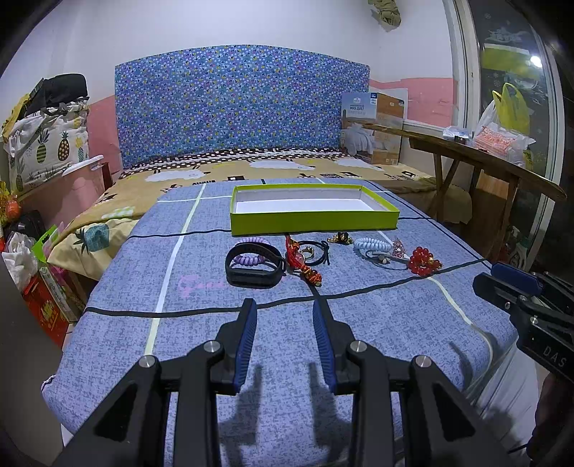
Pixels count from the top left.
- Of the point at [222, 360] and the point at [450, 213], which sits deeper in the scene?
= point at [450, 213]
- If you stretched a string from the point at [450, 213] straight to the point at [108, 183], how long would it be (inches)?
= 79.6
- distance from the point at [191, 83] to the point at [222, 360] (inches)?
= 64.5
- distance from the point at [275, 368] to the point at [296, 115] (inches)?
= 65.8
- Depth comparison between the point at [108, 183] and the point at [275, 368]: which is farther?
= point at [108, 183]
